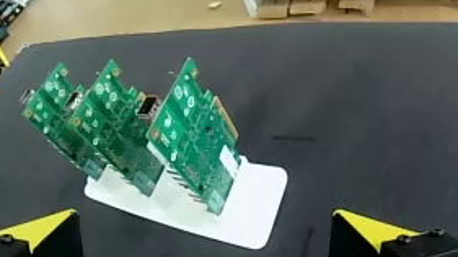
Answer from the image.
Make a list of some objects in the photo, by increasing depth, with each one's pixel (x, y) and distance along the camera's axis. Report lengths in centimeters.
1. green circuit board: [191, 132], 22.9 cm
2. green circuit board: [114, 117], 26.7 cm
3. green circuit board: [51, 106], 29.3 cm

